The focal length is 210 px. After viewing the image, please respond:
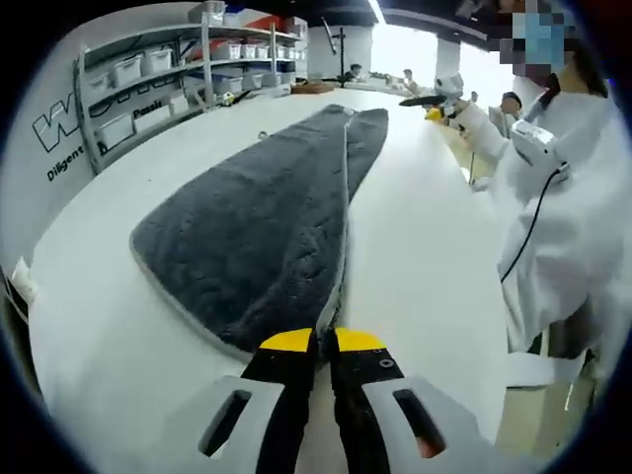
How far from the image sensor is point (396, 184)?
0.284 m

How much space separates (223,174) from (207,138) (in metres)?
0.305

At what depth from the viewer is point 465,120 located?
0.400 m

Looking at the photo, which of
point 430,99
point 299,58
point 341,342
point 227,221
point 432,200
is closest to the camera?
point 341,342

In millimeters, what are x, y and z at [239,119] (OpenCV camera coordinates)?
(-284, -413, 620)

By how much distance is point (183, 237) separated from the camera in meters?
0.193

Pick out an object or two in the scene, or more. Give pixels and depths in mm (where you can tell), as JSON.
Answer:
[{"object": "ceiling strip light", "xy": [376, 10]}, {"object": "white table", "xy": [425, 247], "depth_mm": 195}]

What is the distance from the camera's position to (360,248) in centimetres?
19.5

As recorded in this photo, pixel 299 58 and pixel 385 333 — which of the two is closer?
pixel 385 333

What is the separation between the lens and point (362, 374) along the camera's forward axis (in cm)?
7.0

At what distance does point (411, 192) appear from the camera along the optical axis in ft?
0.884

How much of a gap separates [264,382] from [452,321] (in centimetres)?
15.0

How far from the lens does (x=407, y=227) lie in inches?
8.51

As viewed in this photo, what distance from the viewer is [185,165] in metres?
0.350

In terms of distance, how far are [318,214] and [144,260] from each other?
0.205m

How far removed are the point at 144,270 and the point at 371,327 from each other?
23.1 centimetres

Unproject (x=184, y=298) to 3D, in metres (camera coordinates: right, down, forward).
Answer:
(-0.117, 0.053, 0.148)

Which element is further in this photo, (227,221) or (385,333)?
(227,221)
